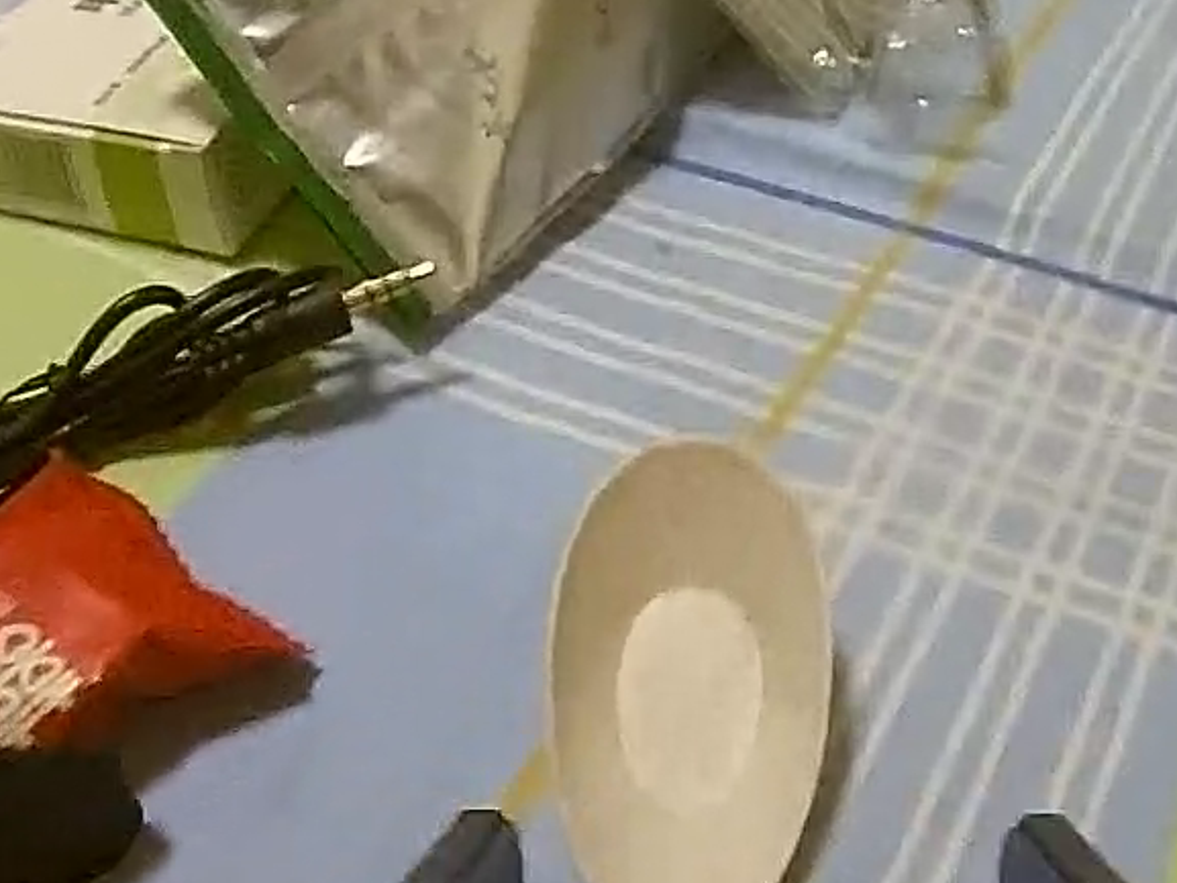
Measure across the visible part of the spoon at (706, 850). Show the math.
Real size ≈ 2.8 cm
Endpoints: (569, 857), (805, 845)
Size in the image = sqrt((805 - 569)^2 + (857 - 845)^2) = 236 px
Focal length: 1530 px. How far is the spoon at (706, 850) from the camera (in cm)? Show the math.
Depth = focal length * real size / size in the image = 1530 * 2.8 / 236 = 18.2 cm
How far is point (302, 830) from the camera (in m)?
0.175
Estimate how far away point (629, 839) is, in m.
0.175
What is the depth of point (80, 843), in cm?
15.8
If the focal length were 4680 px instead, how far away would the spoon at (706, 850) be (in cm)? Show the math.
Depth = focal length * real size / size in the image = 4680 * 2.8 / 236 = 55.5 cm
